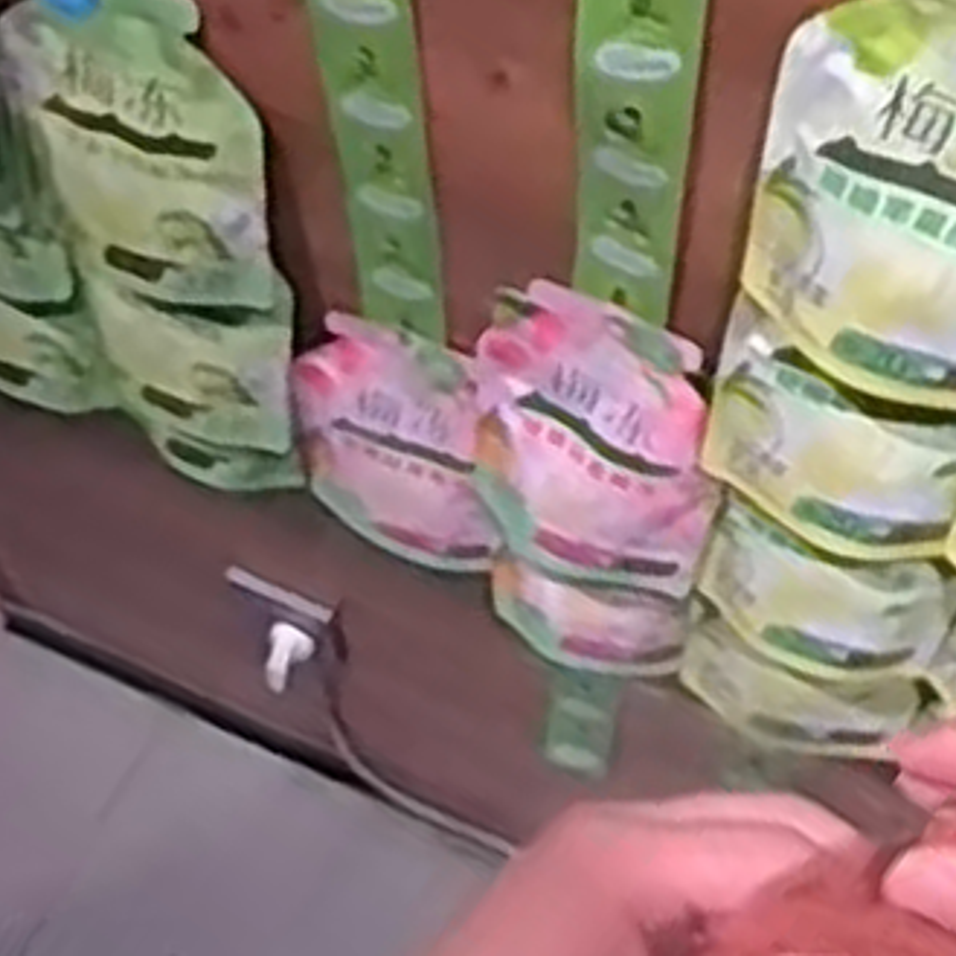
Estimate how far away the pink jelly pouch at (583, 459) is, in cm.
94.4
